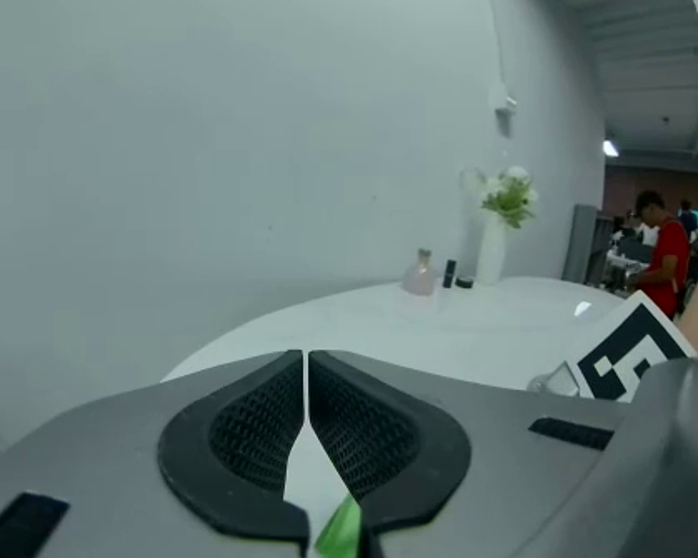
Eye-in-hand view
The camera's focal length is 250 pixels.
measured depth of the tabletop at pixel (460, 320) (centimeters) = 51
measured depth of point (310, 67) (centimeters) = 39
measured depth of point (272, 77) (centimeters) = 37
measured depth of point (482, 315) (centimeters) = 54
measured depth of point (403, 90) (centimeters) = 51
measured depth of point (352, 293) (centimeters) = 58
